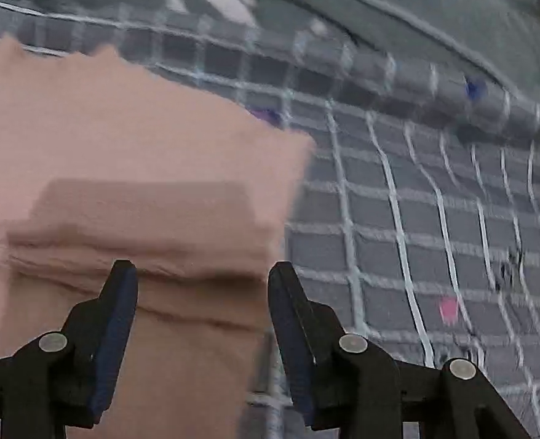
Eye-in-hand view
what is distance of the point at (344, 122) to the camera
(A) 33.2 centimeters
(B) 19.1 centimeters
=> (A)
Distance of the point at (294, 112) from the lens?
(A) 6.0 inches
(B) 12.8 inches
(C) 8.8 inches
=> (B)
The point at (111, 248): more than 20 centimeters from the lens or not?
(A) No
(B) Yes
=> (A)
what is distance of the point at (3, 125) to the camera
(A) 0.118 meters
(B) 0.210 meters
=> (B)
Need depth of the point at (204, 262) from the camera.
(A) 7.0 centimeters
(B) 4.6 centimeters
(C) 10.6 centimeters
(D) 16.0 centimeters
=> (D)
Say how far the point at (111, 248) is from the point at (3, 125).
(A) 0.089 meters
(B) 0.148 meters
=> (B)
